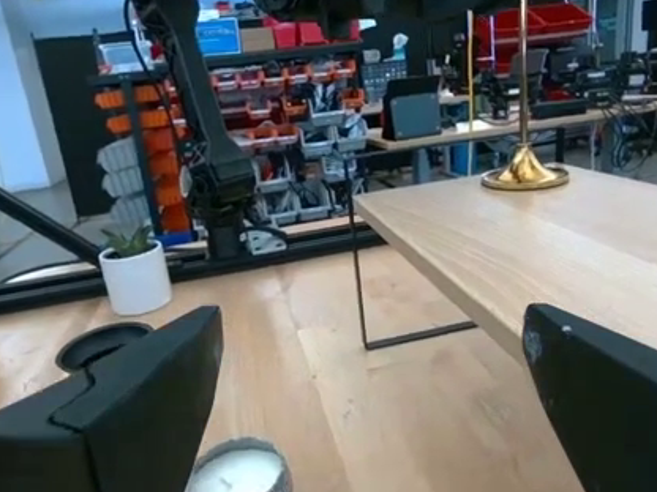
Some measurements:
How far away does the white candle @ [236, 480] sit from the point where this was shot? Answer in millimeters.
294 millimeters
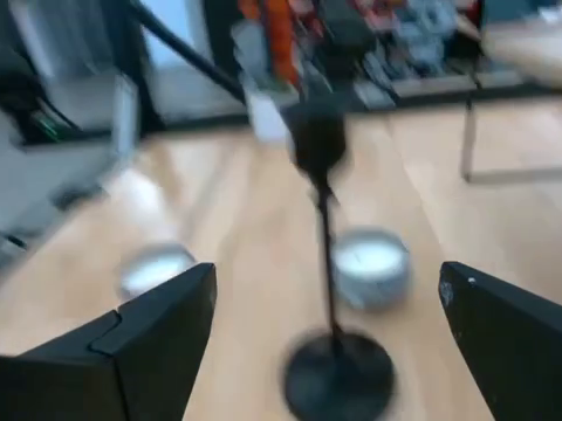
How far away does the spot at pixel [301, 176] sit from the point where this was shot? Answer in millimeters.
487 millimeters
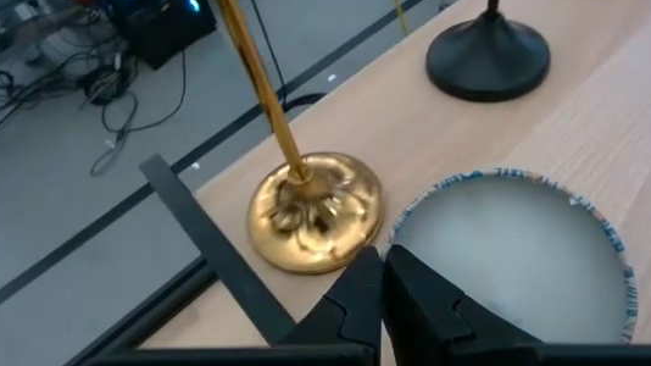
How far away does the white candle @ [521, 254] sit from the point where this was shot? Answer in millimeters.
107 millimeters
